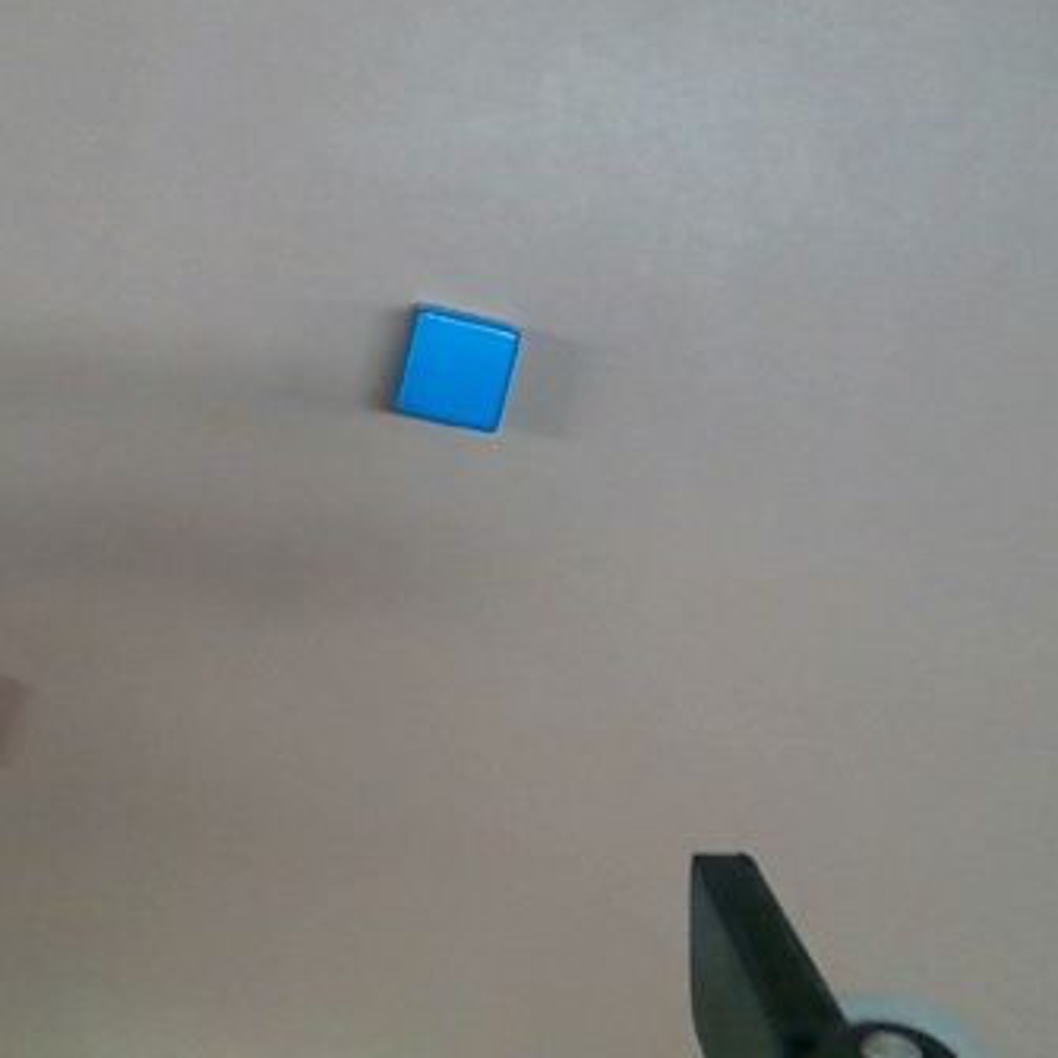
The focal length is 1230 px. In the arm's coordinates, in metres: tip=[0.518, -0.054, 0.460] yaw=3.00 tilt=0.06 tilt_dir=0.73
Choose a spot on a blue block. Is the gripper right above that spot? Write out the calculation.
Blue block: pixel (462, 355)
Spot straight below the gripper: (413, 415)
Offset right in the image ≈ 0.023 m
Offset up in the image ≈ 0.029 m
Image right, in the arm's axes = (cos(yaw), sin(yaw)) = (cos(3.00), sin(3.00)) = (-0.990, 0.141)
Image up, in the arm's axes = (-sin(yaw), cos(yaw)) = (-0.141, -0.990)
Move = offset right * image right + offset up * image up = 0.023 * (-0.990, 0.141) + 0.029 * (-0.141, -0.990) = (-0.027, -0.025) m
Goal = tip + move = (0.518, -0.054) + (-0.027, -0.025) = (0.491, -0.079) m
Distance to move = sqrt((-0.027)^2 + (-0.025)^2) = 0.037 m
Lined up (within 0.02 m)? 0.037 >= 0.02, so no
